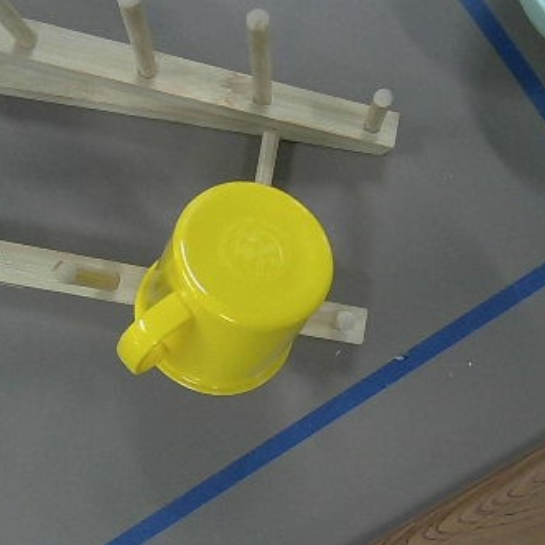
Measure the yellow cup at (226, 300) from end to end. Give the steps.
Physical span ≈ 9.6 cm
Endpoints: (178, 383), (288, 196)
Span in pixels = √((288 − 178)² + (383 − 196)²) = 217 px
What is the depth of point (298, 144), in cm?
40.7
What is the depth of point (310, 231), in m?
0.309
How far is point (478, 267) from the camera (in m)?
0.397
